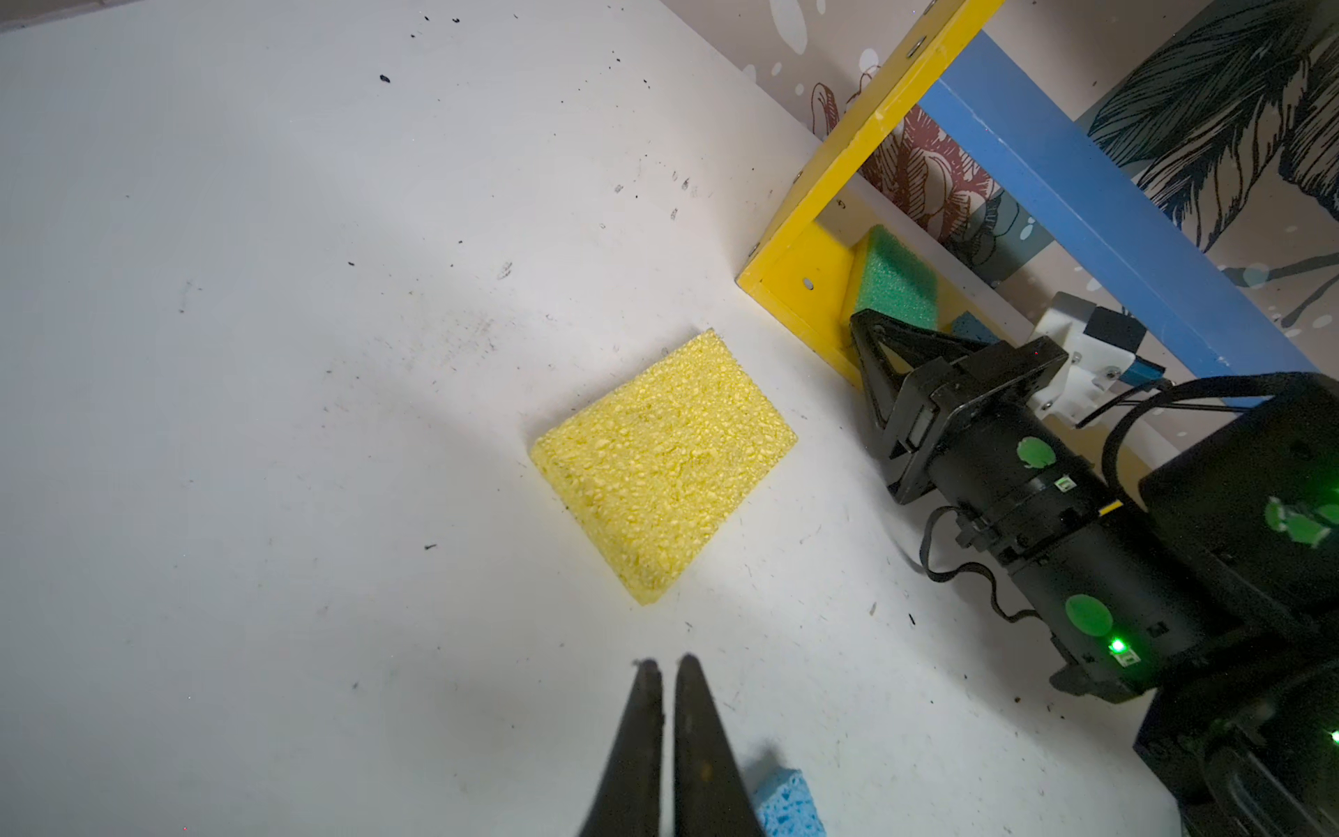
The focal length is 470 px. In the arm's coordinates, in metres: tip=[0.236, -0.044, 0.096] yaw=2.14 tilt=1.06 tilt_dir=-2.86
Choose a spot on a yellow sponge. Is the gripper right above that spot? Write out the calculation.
Yellow sponge: at (663, 463)
Spot straight below the gripper: (542, 691)
Offset right in the picture ≈ 0.039 m
Offset up in the picture ≈ 0.083 m
Picture right, in the arm's axes = (cos(yaw), sin(yaw)) = (cos(2.14), sin(2.14)) = (-0.539, 0.842)
Picture up, in the arm's axes = (-sin(yaw), cos(yaw)) = (-0.842, -0.539)
Move = offset right * picture right + offset up * picture up = 0.039 * (-0.539, 0.842) + 0.083 * (-0.842, -0.539) = (-0.091, -0.012) m
Target = tip + move = (0.236, -0.044) + (-0.091, -0.012) = (0.145, -0.056) m
Length of the move = sqrt((-0.091)^2 + (-0.012)^2) = 0.092 m
Lined up (within 0.02 m)? 0.092 >= 0.02, so no
